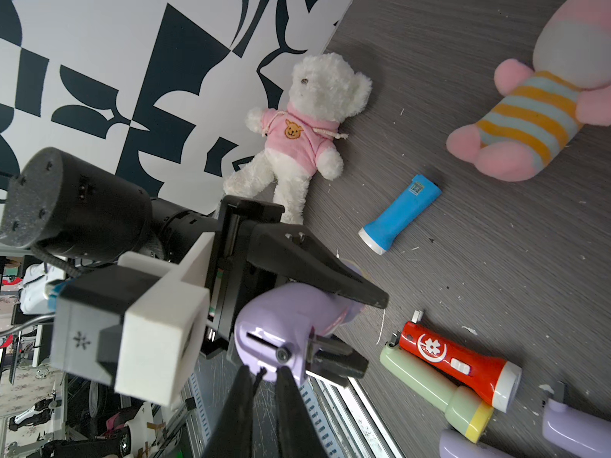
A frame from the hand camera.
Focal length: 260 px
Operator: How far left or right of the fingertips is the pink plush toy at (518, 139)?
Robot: right 10 inches
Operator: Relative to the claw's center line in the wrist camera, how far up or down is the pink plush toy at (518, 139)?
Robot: up 2 inches
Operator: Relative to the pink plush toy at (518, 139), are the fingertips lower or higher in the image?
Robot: lower
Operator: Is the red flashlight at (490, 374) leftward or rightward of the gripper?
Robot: right
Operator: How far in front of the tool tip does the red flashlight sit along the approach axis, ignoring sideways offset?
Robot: 5 inches
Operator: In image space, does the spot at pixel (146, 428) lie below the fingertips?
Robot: yes
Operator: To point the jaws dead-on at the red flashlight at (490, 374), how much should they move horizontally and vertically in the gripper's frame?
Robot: right 9 inches; down 6 inches
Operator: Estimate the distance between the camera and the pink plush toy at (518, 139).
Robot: 10 inches
